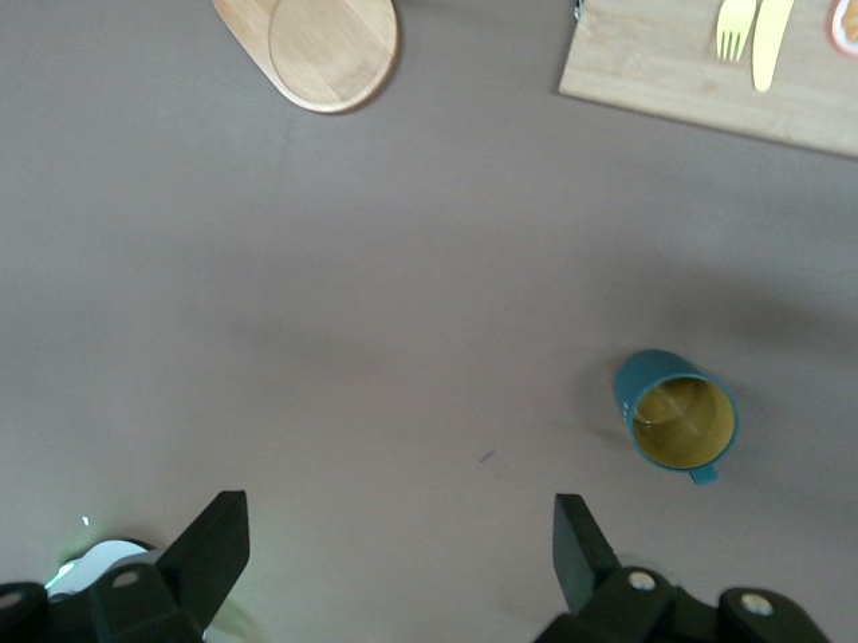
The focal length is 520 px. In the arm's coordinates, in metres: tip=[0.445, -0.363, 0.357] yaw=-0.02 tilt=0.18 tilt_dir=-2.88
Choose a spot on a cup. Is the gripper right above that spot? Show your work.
Cup: at (680, 414)
Spot straight below the gripper: (488, 337)
Error right in the image ≈ 0.177 m
Error up in the image ≈ -0.066 m
Image right, in the arm's axes = (cos(yaw), sin(yaw)) = (cos(-0.02), sin(-0.02)) = (1.000, -0.020)
Image up, in the arm's axes = (-sin(yaw), cos(yaw)) = (0.020, 1.000)
Move = error right * image right + error up * image up = 0.177 * (1.000, -0.020) + (-0.066) * (0.020, 1.000) = (0.176, -0.070) m
Target = tip + move = (0.445, -0.363) + (0.176, -0.070) = (0.621, -0.433) m
Length of the move = sqrt(0.176^2 + (-0.070)^2) = 0.189 m
Lined up (within 0.02 m)? 0.189 >= 0.02, so no
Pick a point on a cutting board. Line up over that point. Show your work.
Cutting board: at (641, 54)
Spot straight below the gripper: (488, 337)
Error right in the image ≈ 0.136 m
Error up in the image ≈ 0.250 m
Image right, in the arm's axes = (cos(yaw), sin(yaw)) = (cos(-0.02), sin(-0.02)) = (1.000, -0.020)
Image up, in the arm's axes = (-sin(yaw), cos(yaw)) = (0.020, 1.000)
Move = error right * image right + error up * image up = 0.136 * (1.000, -0.020) + 0.250 * (0.020, 1.000) = (0.141, 0.247) m
Target = tip + move = (0.445, -0.363) + (0.141, 0.247) = (0.586, -0.116) m
Length of the move = sqrt(0.141^2 + 0.247^2) = 0.284 m
Already lined up (within 0.02 m)? 0.284 >= 0.02, so no
